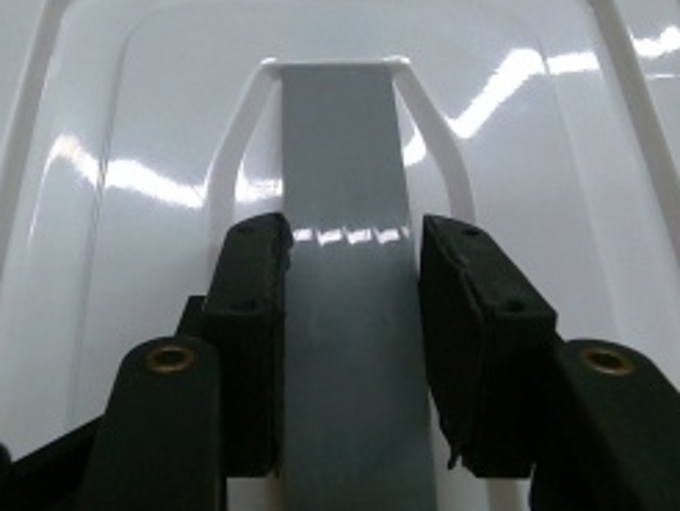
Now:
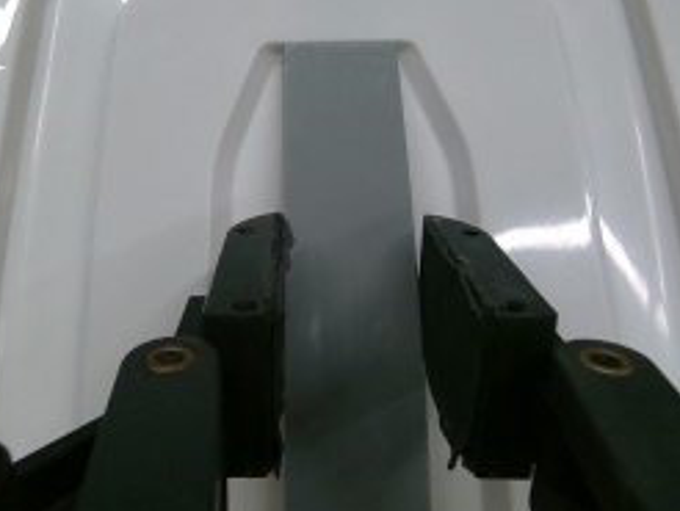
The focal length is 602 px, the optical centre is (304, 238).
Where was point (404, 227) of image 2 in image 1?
moved
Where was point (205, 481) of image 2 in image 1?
on the gripper
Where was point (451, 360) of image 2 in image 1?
on the gripper
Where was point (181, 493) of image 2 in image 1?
on the gripper
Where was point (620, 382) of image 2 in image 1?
on the gripper
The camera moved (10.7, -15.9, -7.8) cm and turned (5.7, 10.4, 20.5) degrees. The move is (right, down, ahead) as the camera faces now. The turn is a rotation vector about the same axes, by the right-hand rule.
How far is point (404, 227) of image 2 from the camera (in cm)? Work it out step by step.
Same point in image 1: it moved, so can't triangulate
Depth: about 11.0 cm
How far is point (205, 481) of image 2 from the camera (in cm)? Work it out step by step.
Same point in image 1: it moves with the camera, so can't triangulate
Depth: about 5.1 cm
